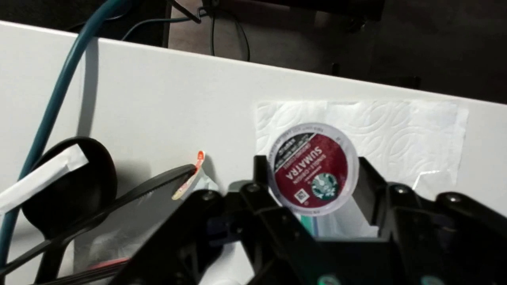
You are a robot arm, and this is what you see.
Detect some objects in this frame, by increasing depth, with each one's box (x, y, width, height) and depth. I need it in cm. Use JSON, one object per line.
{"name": "white paper straw wrapper", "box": [0, 144, 88, 71], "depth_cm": 19.9}
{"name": "black plastic utensil", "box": [22, 137, 95, 146], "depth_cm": 23.3}
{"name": "black plastic utensil", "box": [0, 164, 196, 113], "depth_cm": 23.4}
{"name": "white paper towel", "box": [256, 100, 212, 86], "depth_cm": 26.2}
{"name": "torn plastic wrapper", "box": [74, 151, 144, 121], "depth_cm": 26.8}
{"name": "clear plastic bag", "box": [302, 170, 152, 68], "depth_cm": 27.2}
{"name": "torn plastic wrapper", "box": [302, 198, 76, 40], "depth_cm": 27.2}

